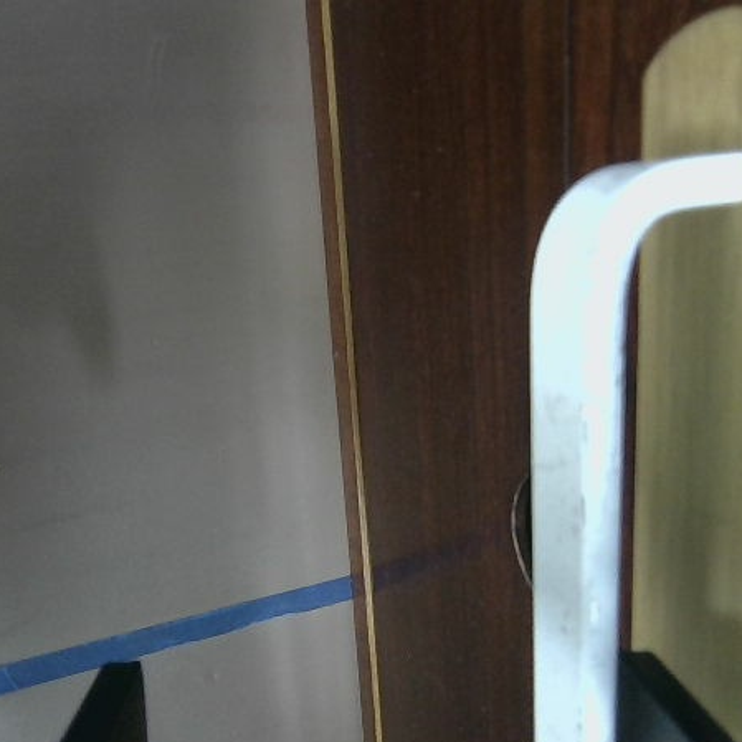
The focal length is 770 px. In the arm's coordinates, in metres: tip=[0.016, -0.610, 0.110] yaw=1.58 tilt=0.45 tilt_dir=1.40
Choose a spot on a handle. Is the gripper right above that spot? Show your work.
Handle: pixel (597, 227)
Where the gripper would land: (209, 512)
Offset right in the picture ≈ 0.012 m
Offset up in the picture ≈ 0.090 m
Picture right, in the arm's axes = (cos(yaw), sin(yaw)) = (cos(1.58), sin(1.58)) = (-0.009, 1.000)
Picture up, in the arm's axes = (-sin(yaw), cos(yaw)) = (-1.000, -0.009)
Move = offset right · picture right + offset up · picture up = 0.012 · (-0.009, 1.000) + 0.090 · (-1.000, -0.009) = (-0.090, 0.011) m
New position = tip + move = (0.016, -0.610) + (-0.090, 0.011) = (-0.074, -0.599) m
Distance to move = √((-0.090)² + 0.011²) = 0.091 m
Lined up (within 0.02 m)? 0.091 ≥ 0.02, so no
